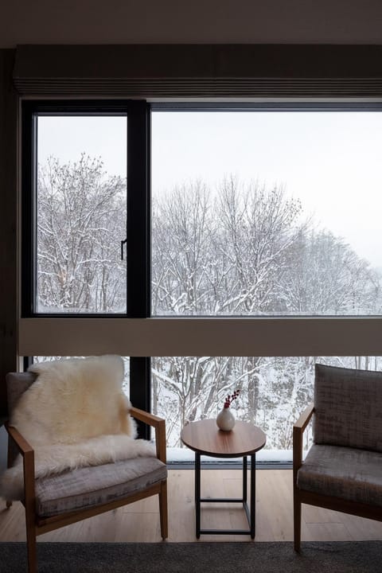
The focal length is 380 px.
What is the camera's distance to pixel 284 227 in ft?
8.94

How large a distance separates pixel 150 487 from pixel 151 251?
1.51 metres

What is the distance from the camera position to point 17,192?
2590mm

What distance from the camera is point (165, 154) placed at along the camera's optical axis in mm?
2748

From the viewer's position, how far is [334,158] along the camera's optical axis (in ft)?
9.03

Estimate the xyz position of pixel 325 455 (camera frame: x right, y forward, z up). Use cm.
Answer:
(73, 207, -92)

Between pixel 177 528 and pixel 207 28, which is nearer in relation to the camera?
pixel 177 528

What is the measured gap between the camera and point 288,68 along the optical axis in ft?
8.29

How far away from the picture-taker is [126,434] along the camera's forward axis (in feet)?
7.59

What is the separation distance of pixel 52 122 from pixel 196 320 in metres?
1.74

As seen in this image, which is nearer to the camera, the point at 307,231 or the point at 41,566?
the point at 41,566

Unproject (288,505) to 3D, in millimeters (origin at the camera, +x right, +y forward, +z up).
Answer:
(599, 2340, -1346)

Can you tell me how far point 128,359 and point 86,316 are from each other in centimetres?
43

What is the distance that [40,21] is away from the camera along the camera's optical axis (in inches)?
99.4

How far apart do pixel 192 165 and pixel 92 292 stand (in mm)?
1160

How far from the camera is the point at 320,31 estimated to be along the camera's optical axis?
8.34 feet

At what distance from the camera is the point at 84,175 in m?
2.70

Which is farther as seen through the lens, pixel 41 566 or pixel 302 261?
pixel 302 261

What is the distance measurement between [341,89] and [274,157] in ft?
1.96

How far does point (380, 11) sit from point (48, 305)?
301cm

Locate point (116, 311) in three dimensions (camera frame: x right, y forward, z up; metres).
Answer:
(-0.53, 2.71, -0.18)
